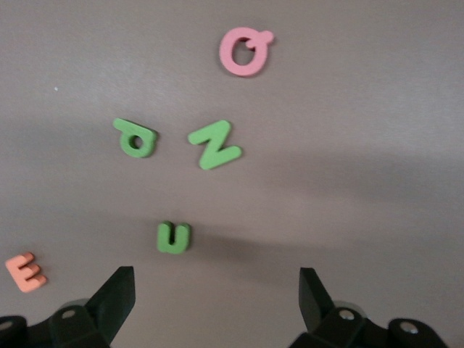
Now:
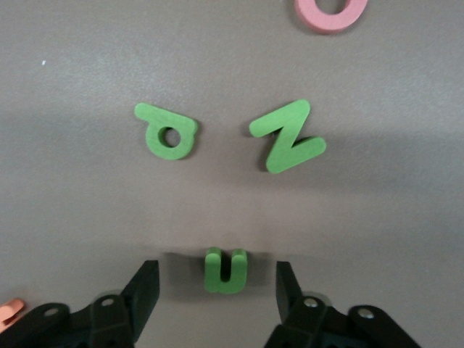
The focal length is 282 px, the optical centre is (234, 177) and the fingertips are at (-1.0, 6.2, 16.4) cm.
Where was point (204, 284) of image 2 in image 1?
[157, 246]
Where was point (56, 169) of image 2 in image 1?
[61, 161]
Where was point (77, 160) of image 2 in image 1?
[75, 155]
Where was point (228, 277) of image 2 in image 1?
[174, 241]
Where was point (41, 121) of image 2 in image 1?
[52, 128]
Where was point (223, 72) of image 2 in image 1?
[174, 100]
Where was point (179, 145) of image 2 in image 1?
[142, 148]
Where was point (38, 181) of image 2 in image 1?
[48, 169]
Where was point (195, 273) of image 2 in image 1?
[152, 238]
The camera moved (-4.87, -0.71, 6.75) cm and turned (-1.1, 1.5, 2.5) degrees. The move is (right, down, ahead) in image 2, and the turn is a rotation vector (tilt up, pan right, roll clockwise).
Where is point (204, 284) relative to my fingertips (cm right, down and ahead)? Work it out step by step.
Same point in image 1: (157, 246)
Lens distortion: small
With the camera's turn undone = (157, 246) rotated by (1.1, -1.5, -2.5) degrees = (152, 244)
Parallax in x = 152 - 204 = -52 px
Pixels from centre = 152 - 234 = -82 px
Depth = (focal length · move right - pixels from centre · move ahead) / parallax = (282 · (-4.87) - (-82) · 6.75) / (-52) = (-1373.34 - (-553.5)) / (-52) = -819.84 / (-52) = 15.8 cm
Right of the camera = (x - centre x) · depth / focal length = (204 - 234) · 15.8 / 282 = -1.7 cm
Down from the camera = (y - centre y) · depth / focal length = (284 - 177) · 15.8 / 282 = 6.0 cm
Offset = (right, down, depth) - fingertips = (-1.7, 6.0, 15.8) - (-1.0, 6.2, 16.4) = (-0.7, -0.2, -0.6) cm
Would closing now pinch that exact spot? yes
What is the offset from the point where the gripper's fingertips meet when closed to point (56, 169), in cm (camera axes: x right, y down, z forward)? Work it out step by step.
Same point in image 1: (61, 161)
Lens distortion: small
With the camera's turn undone = (61, 161) rotated by (1.1, -1.5, -2.5) degrees = (50, 163)
Parallax in x = 50 - 56 = -6 px, too small to triangulate
Depth ≈ 15.8 cm
Right of the camera = (x - centre x) · depth / focal length = (56 - 234) · 15.8 / 282 = -10.0 cm
Down from the camera = (y - centre y) · depth / focal length = (169 - 177) · 15.8 / 282 = -0.4 cm
Offset = (right, down, depth) - fingertips = (-10.0, -0.4, 15.8) - (-1.0, 6.2, 16.4) = (-9.0, -6.6, -0.6) cm
Would closing now pinch that exact spot? no
